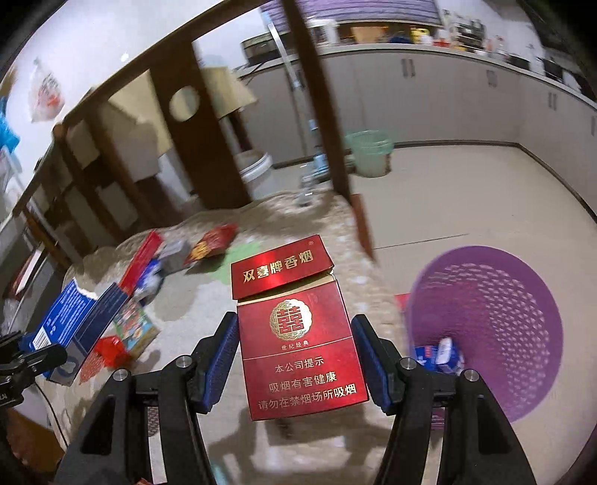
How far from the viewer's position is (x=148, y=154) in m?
0.352

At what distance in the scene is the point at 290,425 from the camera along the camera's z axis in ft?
0.466

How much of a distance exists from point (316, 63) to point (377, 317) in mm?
270

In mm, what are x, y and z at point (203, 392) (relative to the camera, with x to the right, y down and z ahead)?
(-30, 44, 62)

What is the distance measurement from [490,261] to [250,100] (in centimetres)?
113.9

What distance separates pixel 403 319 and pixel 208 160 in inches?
12.65

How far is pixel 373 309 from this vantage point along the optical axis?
19.0 cm

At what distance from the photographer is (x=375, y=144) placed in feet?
3.365

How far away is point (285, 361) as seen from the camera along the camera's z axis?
95mm

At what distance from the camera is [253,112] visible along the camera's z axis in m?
1.249

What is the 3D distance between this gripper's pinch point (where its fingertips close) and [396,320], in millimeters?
98

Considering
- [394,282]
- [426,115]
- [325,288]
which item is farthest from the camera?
[426,115]

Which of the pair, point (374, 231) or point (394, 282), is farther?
point (374, 231)

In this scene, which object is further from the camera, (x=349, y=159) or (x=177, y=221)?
(x=349, y=159)

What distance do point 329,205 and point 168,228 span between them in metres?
0.299

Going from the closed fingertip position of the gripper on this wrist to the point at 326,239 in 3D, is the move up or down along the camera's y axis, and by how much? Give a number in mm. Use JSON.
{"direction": "up", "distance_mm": 58}

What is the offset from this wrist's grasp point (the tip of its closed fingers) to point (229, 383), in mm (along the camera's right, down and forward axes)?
(-60, 79, 52)

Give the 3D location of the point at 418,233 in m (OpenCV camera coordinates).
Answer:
(0.494, -0.095, 0.817)

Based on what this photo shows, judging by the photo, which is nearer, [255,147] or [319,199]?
[319,199]

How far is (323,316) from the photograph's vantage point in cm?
10.2

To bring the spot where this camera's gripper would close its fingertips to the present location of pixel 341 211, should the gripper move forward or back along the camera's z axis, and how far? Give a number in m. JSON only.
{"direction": "forward", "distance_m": 0.162}

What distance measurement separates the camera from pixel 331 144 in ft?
0.851

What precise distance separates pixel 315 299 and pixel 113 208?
0.496 metres

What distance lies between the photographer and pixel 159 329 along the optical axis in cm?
25.0

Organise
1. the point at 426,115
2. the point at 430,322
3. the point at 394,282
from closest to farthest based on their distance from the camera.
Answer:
the point at 430,322 → the point at 394,282 → the point at 426,115

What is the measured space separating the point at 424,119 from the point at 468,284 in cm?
151.2

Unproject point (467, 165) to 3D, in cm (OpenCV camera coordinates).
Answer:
(110.2, -58.6, 105.8)
